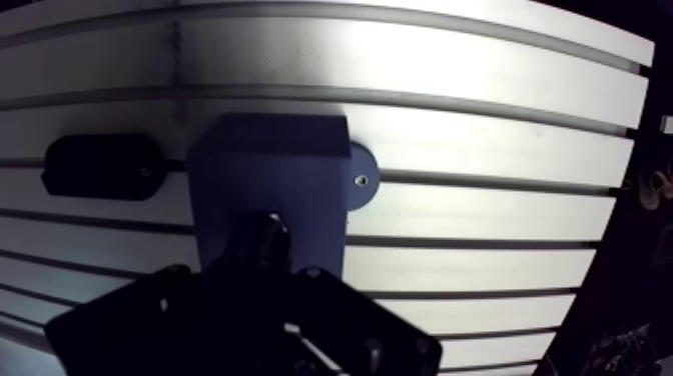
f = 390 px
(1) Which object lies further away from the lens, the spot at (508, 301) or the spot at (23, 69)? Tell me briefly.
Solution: The more distant is the spot at (508, 301).
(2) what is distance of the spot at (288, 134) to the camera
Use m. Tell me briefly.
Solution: It's roughly 0.189 meters from the lens.
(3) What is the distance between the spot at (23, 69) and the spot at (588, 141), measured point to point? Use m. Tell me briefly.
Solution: Just about 0.415 meters.
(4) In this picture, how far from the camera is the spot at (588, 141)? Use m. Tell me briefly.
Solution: About 0.228 meters.
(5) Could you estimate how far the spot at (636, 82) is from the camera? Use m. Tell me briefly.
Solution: Close to 0.205 meters.
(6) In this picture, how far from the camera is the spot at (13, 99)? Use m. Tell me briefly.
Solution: Maybe 0.219 meters.
